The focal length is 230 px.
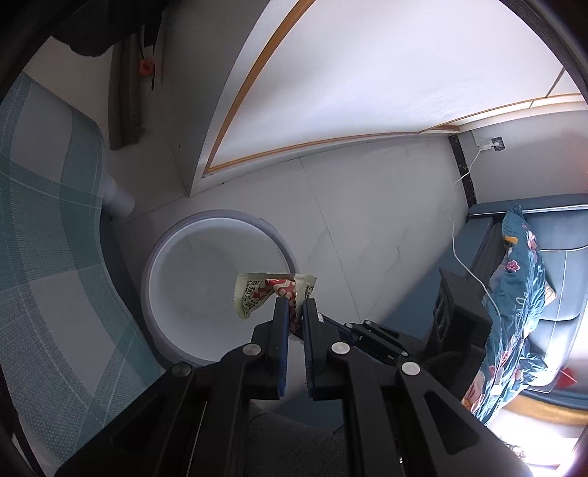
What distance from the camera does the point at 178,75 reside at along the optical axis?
0.198 metres

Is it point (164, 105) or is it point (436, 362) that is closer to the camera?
point (436, 362)

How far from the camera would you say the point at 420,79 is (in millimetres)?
200

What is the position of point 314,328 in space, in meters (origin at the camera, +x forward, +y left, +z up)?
(0.091, -0.009, -0.033)

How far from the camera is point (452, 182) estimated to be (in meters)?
1.054

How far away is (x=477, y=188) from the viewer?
1082mm

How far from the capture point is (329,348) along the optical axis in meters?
0.076

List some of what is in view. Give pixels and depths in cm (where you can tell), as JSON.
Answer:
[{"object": "light floor", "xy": [367, 205], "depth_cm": 67.6}, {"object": "snack wrapper", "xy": [282, 286], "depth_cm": 13.1}, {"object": "white bin", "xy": [183, 257]}]

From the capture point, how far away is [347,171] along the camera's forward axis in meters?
0.638

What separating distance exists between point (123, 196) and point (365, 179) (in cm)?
65.4

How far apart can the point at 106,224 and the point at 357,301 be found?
2.123 feet

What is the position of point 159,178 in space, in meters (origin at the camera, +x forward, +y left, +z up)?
(0.401, 0.282, 0.150)

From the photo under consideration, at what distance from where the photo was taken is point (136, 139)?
1.192 ft

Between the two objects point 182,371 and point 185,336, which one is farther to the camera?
point 185,336

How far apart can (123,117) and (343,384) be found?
1.891 ft

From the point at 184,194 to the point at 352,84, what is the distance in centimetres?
38.3

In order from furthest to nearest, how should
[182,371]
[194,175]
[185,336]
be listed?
[194,175] → [185,336] → [182,371]

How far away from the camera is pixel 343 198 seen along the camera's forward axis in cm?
62.8
